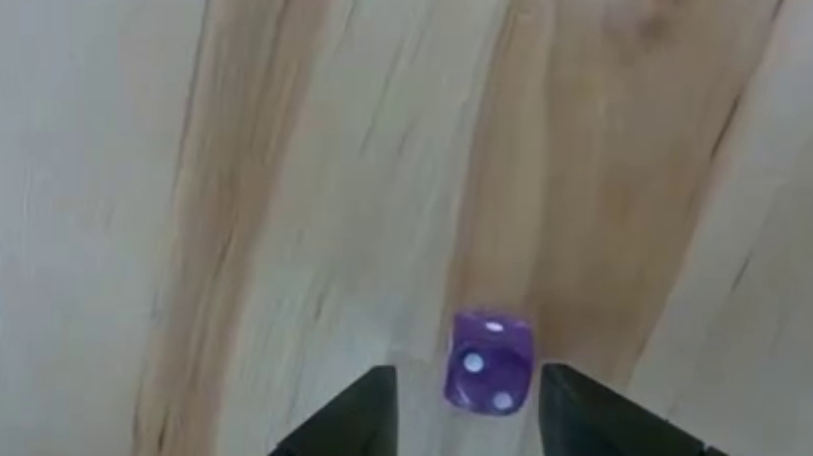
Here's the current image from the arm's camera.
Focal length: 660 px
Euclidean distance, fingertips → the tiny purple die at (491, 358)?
6 millimeters
